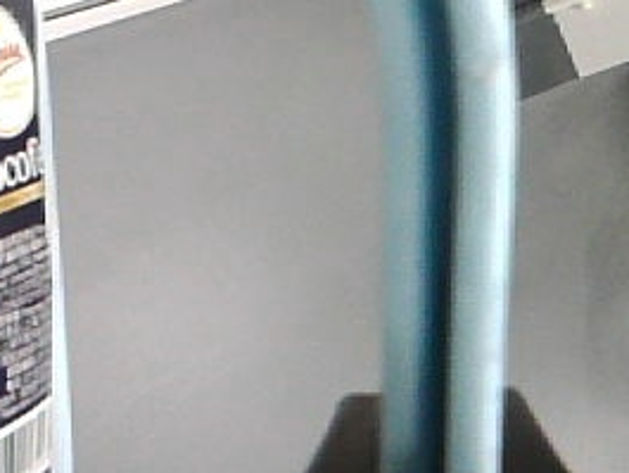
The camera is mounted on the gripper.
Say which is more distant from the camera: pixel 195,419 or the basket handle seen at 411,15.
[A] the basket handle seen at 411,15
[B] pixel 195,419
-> [B]
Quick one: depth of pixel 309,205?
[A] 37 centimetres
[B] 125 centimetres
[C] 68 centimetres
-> [B]
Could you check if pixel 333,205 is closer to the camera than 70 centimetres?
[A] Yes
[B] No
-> [B]
